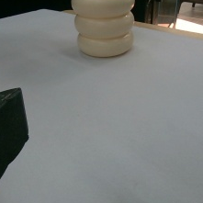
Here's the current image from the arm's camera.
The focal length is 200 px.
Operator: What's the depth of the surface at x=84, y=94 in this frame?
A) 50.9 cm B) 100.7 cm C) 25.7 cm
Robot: C) 25.7 cm
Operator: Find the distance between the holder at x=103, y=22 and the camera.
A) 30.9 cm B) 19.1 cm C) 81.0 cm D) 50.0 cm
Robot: A) 30.9 cm
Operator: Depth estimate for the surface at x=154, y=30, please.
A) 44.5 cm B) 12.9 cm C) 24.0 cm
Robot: A) 44.5 cm
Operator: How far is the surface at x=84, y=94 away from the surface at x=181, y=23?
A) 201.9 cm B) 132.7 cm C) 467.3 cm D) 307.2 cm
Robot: D) 307.2 cm
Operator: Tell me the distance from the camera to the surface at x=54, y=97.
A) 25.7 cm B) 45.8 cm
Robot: A) 25.7 cm
